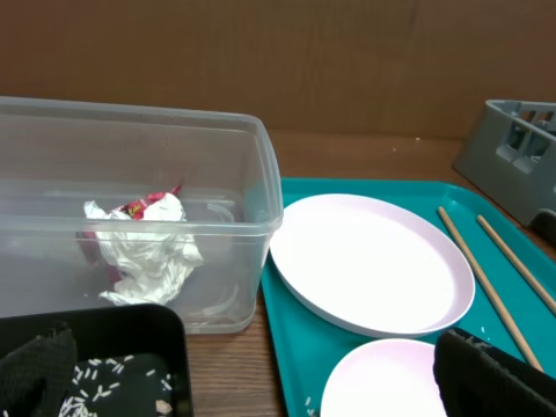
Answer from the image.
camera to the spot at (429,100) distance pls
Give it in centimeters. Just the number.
63.4
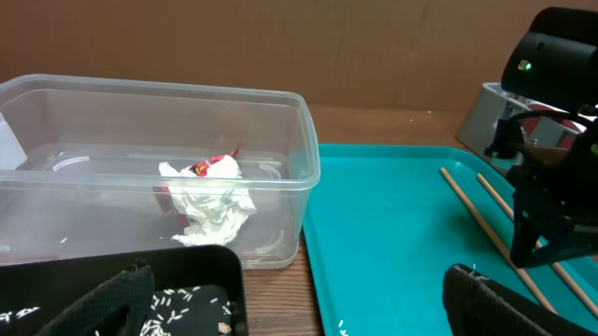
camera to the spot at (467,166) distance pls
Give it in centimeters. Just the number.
47.0
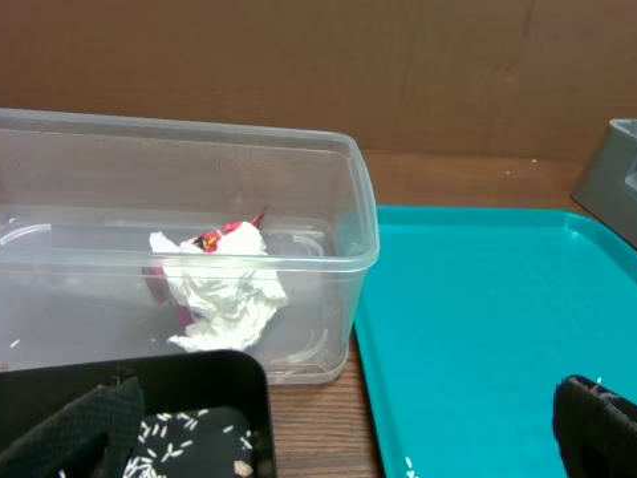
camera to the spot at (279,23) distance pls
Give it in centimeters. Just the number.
52.5
